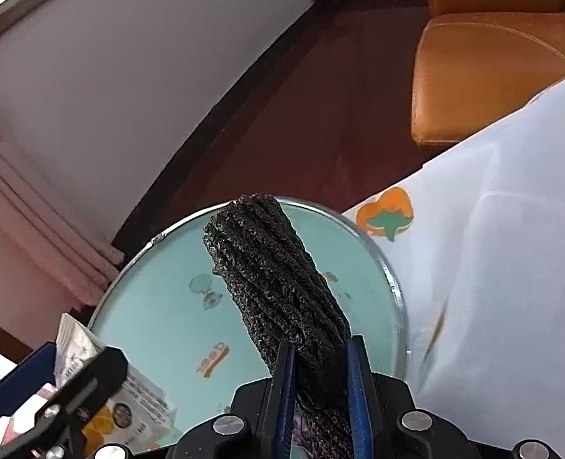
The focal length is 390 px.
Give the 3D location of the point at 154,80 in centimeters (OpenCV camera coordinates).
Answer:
(-46.8, -53.9, 127.6)

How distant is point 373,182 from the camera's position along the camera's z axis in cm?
113.6

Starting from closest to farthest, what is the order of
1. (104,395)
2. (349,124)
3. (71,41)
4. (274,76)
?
(104,395) < (71,41) < (349,124) < (274,76)

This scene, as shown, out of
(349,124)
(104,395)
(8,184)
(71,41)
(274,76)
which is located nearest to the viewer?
(104,395)

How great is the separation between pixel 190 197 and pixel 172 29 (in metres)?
0.659

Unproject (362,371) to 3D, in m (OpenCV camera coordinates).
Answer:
(0.021, 0.038, 0.096)

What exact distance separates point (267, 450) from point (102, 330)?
0.223m

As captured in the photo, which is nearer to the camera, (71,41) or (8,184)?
(8,184)

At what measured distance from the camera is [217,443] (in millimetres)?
69

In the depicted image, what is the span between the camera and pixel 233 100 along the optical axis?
1652 mm

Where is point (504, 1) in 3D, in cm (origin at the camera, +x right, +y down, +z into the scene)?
(58.9, -64.4, 80.0)

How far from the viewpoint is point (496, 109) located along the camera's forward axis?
64.9cm

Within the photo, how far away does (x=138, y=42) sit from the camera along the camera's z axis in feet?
3.874

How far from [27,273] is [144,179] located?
1.764 ft

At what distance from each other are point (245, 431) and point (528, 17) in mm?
1122

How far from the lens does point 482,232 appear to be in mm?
182

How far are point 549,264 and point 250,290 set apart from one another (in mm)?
137

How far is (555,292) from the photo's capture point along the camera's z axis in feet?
0.459

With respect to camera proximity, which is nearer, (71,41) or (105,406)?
(105,406)

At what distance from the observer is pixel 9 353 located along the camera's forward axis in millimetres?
853

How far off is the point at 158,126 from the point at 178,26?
1.368 feet

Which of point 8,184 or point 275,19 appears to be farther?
point 275,19

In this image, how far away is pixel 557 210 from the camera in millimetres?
165
